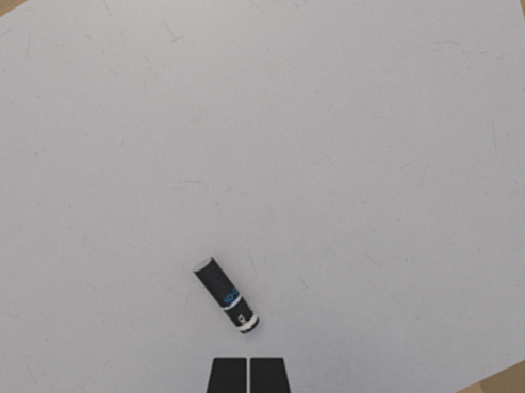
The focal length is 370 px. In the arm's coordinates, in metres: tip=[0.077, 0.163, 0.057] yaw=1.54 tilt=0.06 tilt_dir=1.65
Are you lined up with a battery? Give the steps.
Battery: at (226, 295)
Going straight down, the gripper lands at: (235, 239)
Offset right in the picture ≈ -0.006 m
Offset up in the picture ≈ -0.030 m
Picture right, in the arm's axes = (cos(yaw), sin(yaw)) = (cos(1.54), sin(1.54)) = (0.031, 1.000)
Picture up, in the arm's axes = (-sin(yaw), cos(yaw)) = (-1.000, 0.031)
Move = offset right × picture right + offset up × picture up = -0.006 × (0.031, 1.000) + (-0.030) × (-1.000, 0.031) = (0.030, -0.007) m
New position = tip + move = (0.077, 0.163) + (0.030, -0.007) = (0.107, 0.156) m
Distance to move = √(0.030² + (-0.007)²) = 0.031 m
Lined up (within 0.02 m)? 0.031 ≥ 0.02, so no
